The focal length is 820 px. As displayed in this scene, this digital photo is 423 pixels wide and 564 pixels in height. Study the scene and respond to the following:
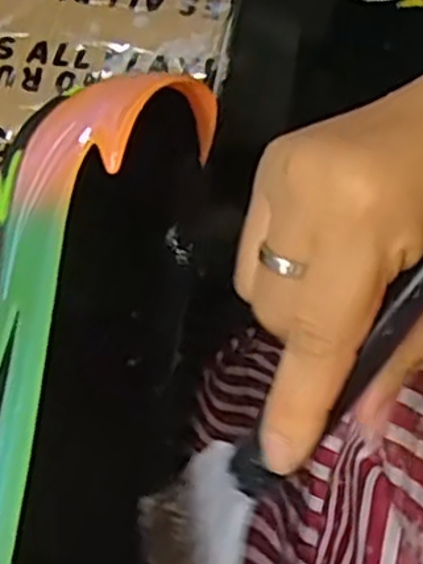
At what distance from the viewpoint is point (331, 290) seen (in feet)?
0.715

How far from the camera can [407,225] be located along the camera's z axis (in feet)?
0.697

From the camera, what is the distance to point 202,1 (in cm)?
41.4

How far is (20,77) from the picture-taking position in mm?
409

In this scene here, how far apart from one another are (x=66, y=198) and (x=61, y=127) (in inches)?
1.18

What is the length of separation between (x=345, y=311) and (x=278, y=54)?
32.12 inches

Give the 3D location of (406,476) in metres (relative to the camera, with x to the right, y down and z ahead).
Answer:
(0.081, 0.079, 0.356)

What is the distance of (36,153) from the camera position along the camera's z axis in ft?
0.950

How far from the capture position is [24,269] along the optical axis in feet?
0.884

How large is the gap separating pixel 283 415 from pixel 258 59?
2.694 feet

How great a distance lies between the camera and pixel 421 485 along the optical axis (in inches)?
13.62

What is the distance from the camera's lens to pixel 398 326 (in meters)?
0.225

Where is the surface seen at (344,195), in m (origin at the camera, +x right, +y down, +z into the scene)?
(0.035, -0.023, 0.213)

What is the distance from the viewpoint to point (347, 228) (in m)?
0.214

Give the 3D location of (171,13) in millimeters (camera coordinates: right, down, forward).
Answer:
(-21, -140, 416)
